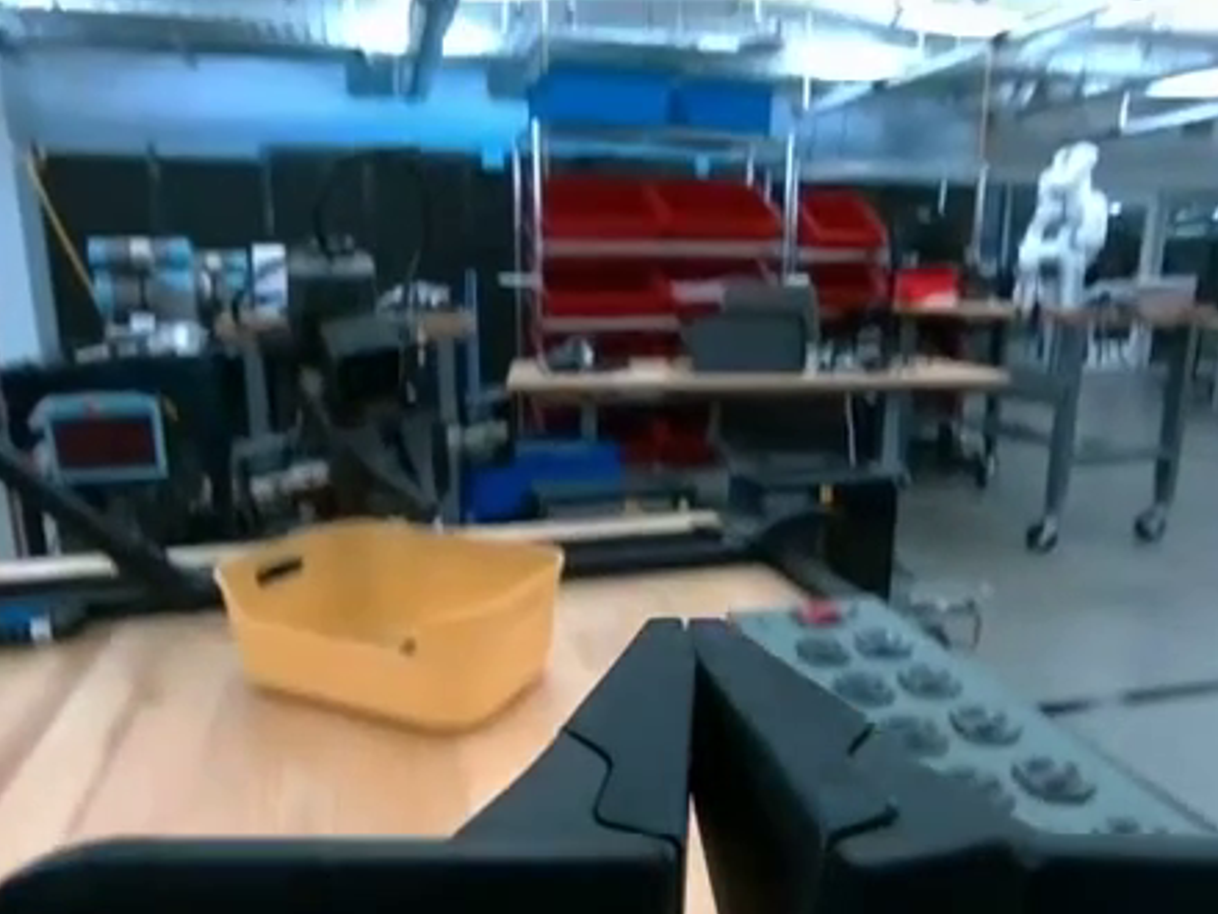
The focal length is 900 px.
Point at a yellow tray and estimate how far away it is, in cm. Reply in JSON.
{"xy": [427, 666], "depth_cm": 50.9}
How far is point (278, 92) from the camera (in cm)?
451.1
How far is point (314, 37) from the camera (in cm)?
443.8
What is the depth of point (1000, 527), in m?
3.810
